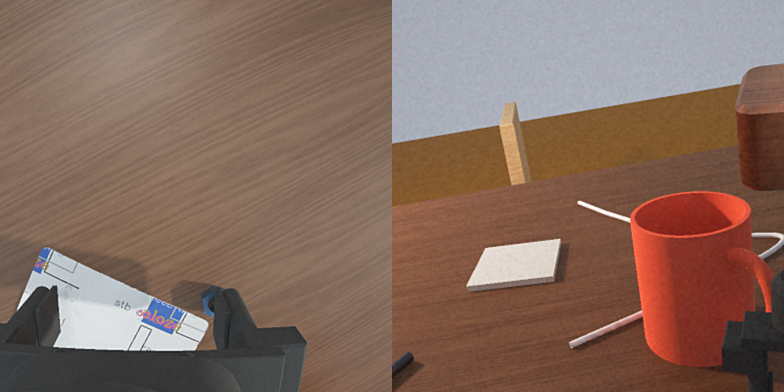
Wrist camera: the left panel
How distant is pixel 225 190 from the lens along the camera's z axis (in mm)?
180

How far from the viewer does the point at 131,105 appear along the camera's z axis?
17.2cm

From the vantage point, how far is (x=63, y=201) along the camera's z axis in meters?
0.173

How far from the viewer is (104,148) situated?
17.3 cm

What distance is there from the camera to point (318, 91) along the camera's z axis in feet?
0.589

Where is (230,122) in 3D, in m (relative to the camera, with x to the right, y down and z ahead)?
(0.016, -0.032, 0.177)

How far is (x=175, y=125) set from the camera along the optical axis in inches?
6.88

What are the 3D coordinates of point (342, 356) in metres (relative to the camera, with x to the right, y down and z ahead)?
(0.080, 0.084, 0.196)

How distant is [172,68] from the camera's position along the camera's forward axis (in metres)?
0.172

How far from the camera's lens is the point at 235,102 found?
0.579 ft

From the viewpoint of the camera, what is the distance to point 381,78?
18.2 cm
